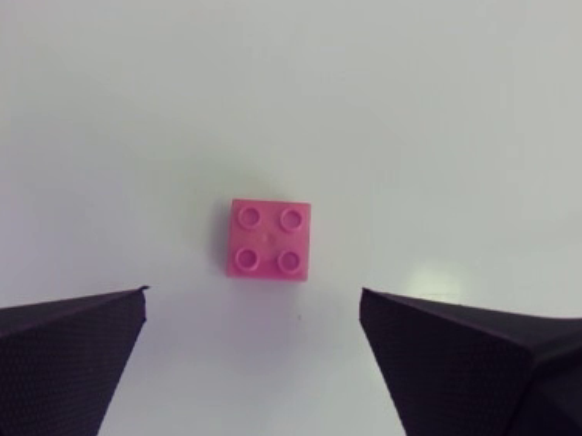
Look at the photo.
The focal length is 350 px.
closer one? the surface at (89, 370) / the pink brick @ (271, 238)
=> surface at (89, 370)
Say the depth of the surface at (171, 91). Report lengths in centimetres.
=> 17
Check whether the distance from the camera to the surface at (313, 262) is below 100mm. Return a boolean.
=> false
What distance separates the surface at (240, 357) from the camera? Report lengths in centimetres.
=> 15
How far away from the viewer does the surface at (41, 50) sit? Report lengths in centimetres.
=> 17
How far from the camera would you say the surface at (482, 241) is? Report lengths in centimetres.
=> 17
